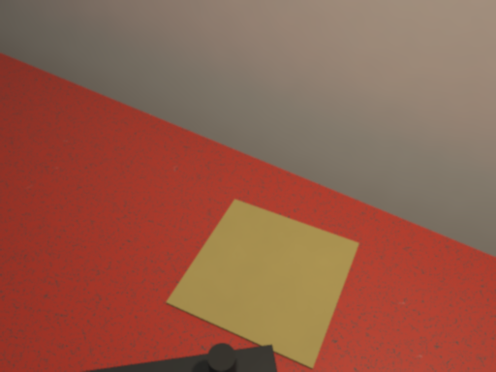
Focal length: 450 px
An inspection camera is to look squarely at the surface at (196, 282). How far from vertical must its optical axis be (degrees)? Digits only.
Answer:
0
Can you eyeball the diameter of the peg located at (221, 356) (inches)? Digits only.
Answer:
0.6
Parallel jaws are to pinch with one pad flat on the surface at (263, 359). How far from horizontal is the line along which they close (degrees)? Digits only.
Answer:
90
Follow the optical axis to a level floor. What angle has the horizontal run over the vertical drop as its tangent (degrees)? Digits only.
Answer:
44
